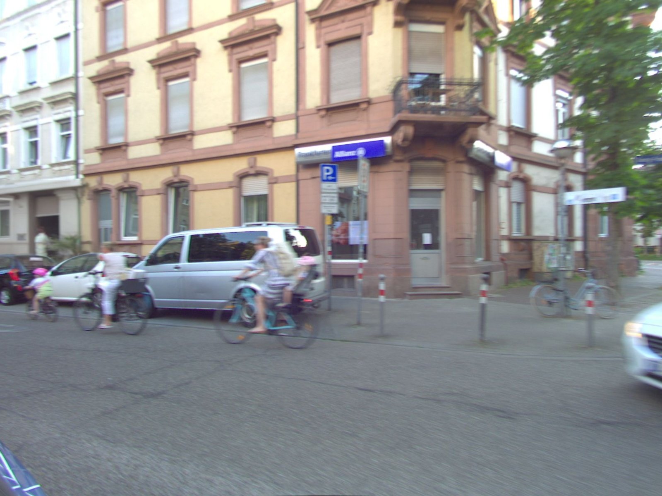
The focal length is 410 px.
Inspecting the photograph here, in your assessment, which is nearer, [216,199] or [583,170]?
[216,199]

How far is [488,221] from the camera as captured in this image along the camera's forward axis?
13.4 m

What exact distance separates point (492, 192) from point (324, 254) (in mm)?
9239

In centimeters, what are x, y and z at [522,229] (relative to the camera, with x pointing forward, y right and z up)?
(1569, 723, 68)

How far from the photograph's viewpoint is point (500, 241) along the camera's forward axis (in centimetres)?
1385

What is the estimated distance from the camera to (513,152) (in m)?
14.5

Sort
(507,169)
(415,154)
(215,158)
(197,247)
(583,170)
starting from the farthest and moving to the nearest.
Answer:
(583,170) > (215,158) > (507,169) > (415,154) > (197,247)

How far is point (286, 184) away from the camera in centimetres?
1300

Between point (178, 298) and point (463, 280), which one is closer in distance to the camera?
point (178, 298)

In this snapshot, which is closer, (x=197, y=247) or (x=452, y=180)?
(x=197, y=247)

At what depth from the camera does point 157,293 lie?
24.4 ft

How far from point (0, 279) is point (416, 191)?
12.4m

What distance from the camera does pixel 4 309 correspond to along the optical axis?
37.0 ft

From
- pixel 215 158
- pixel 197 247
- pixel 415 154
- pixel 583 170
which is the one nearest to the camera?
pixel 197 247

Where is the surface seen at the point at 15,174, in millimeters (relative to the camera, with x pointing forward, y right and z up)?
(19294, -14916, 3361)

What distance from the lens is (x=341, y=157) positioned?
454 inches

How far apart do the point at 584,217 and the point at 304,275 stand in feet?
53.9

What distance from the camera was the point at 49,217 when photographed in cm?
1821

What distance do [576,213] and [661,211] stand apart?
10.6 feet

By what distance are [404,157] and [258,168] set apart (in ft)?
16.0

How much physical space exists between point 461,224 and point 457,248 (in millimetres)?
654

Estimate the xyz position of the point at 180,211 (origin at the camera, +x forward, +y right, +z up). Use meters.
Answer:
(16.57, -6.09, 1.45)

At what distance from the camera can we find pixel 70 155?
59.1 feet
